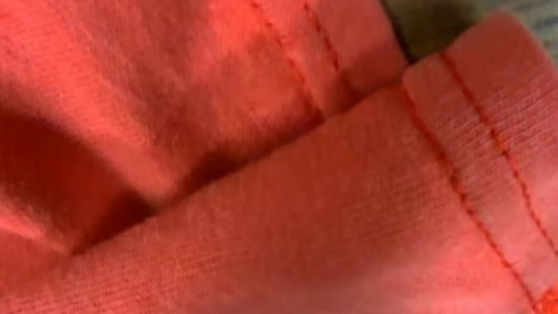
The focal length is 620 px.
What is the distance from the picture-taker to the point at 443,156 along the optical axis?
77 mm

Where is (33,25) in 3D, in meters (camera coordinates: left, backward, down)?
(0.031, -0.083, -0.017)

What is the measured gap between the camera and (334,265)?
0.276 feet

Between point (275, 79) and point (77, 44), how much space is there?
2.6 centimetres

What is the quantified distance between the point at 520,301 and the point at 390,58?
40mm

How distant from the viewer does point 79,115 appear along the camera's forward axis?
0.089 meters

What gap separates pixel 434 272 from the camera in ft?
0.271

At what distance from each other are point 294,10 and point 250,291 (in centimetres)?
3.9

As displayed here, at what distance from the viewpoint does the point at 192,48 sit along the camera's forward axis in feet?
0.274

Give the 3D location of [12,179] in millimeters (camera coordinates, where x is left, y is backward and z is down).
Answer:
(38, -92, 3)

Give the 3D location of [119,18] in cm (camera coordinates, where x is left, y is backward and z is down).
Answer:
(2.0, -8.2, -1.8)

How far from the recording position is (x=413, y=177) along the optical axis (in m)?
0.078

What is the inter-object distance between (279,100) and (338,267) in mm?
24

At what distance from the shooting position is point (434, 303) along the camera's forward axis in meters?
0.088

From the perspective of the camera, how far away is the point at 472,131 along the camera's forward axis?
0.075 metres

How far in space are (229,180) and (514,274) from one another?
0.136ft

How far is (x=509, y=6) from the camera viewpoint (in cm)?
8.0

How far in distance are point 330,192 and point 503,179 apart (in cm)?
2.2
